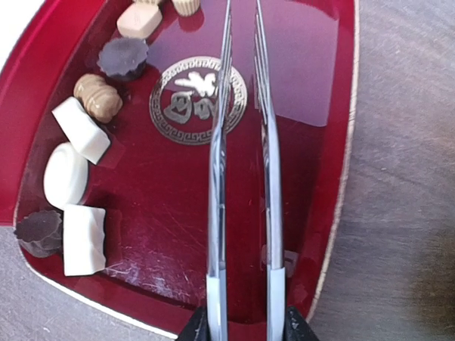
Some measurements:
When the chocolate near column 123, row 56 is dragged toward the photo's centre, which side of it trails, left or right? Left
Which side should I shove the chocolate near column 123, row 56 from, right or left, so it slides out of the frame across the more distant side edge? Left
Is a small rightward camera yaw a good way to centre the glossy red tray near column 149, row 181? No
